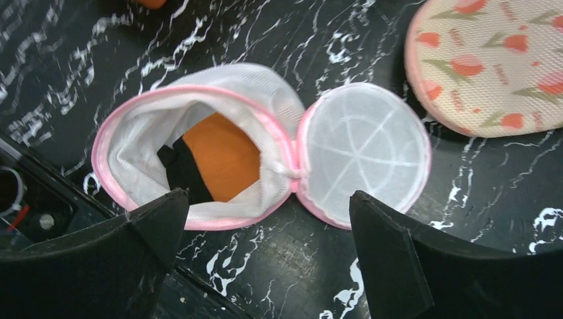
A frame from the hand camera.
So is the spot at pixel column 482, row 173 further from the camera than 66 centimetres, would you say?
no

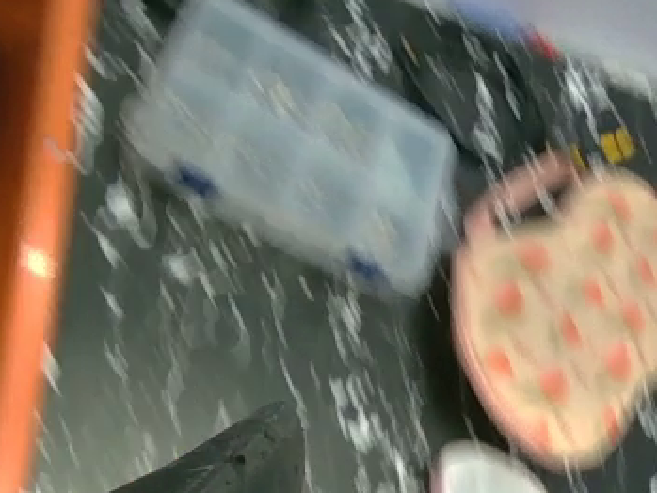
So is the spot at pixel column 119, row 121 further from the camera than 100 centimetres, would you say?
no

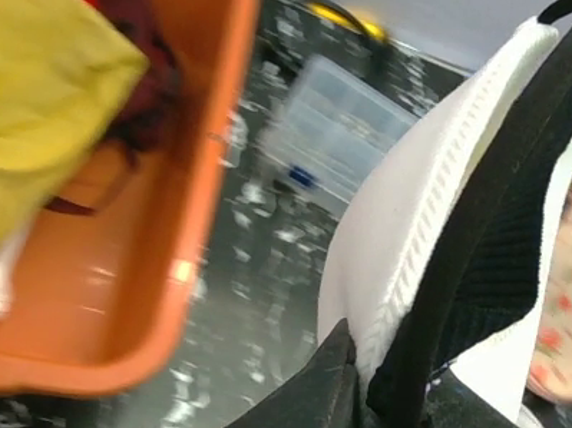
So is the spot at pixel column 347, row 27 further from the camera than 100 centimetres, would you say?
no

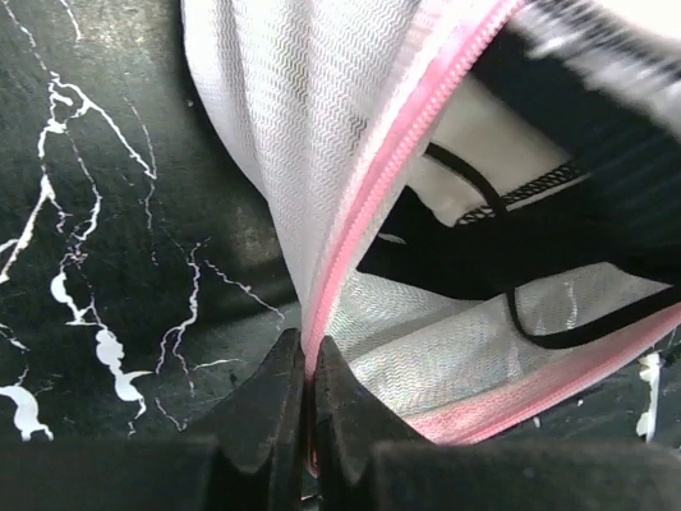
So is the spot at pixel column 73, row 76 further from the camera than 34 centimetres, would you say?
no

